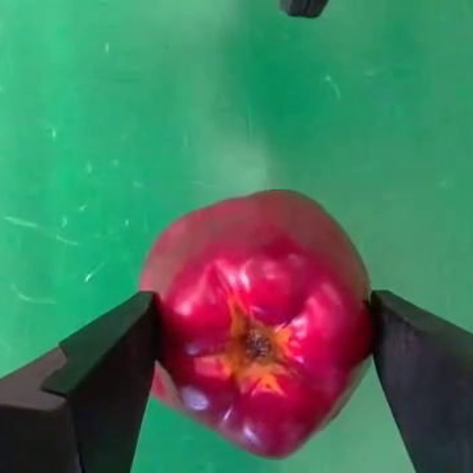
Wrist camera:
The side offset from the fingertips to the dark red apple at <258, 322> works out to 0.3cm left.
